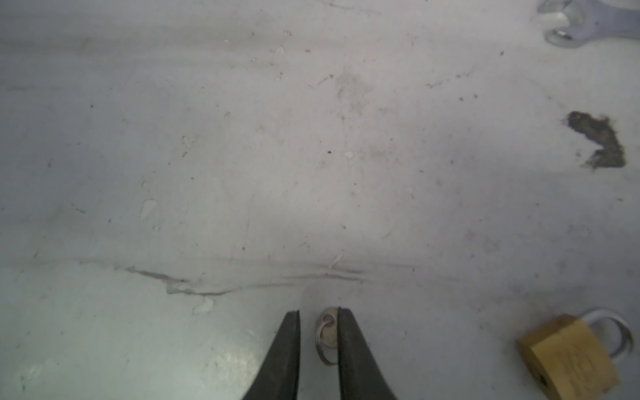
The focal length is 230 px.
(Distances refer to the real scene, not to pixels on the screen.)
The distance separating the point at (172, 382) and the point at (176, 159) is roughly 10.0 cm.
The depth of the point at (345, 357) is 7.4 cm.
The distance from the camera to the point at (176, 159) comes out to 11.8 cm.
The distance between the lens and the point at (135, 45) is 12.9 cm.
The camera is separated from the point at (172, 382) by 10.3 cm.
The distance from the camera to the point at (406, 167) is 11.3 cm.
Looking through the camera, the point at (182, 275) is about 11.0 cm away.
